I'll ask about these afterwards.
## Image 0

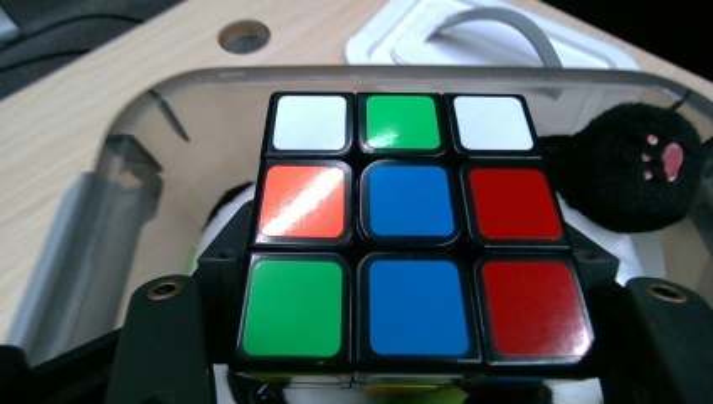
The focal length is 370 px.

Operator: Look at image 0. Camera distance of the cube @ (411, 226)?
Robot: ~2.9 in.
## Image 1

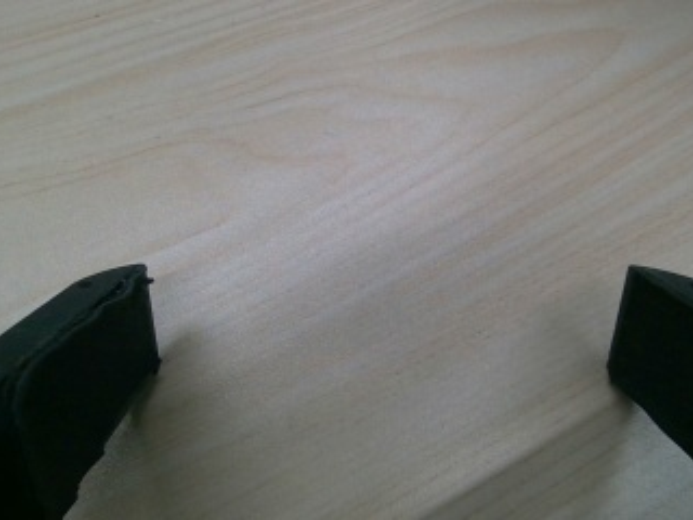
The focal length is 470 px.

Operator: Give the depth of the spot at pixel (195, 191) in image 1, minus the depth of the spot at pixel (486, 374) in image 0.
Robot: 2.1 in.
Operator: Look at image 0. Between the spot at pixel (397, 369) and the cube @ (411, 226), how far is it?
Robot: ~1.1 in.
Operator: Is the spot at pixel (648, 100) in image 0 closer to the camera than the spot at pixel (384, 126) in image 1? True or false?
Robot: False.
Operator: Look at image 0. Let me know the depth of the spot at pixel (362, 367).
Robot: ~2.4 in.
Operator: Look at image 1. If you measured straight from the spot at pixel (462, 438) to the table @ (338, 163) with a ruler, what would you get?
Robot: ~2.7 in.
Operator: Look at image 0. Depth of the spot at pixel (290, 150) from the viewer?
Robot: ~3.3 in.
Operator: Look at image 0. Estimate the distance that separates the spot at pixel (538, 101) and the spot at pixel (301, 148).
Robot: ~4.6 in.
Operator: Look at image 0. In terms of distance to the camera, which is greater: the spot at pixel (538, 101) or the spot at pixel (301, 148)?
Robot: The spot at pixel (538, 101).
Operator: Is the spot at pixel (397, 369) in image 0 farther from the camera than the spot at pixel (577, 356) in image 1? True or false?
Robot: False.
